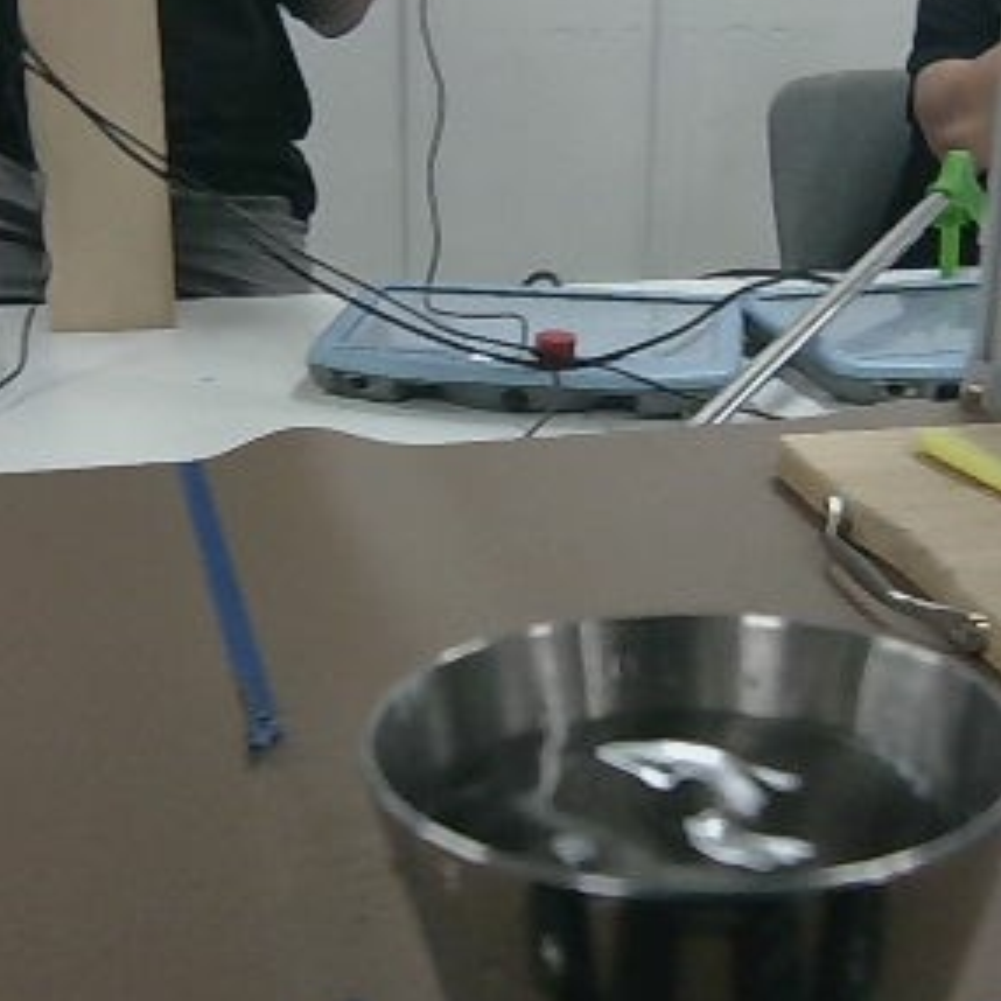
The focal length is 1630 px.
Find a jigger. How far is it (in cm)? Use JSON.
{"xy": [701, 848], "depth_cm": 13.4}
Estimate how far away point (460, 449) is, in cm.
70.3
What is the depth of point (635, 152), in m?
2.71
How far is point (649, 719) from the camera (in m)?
0.14
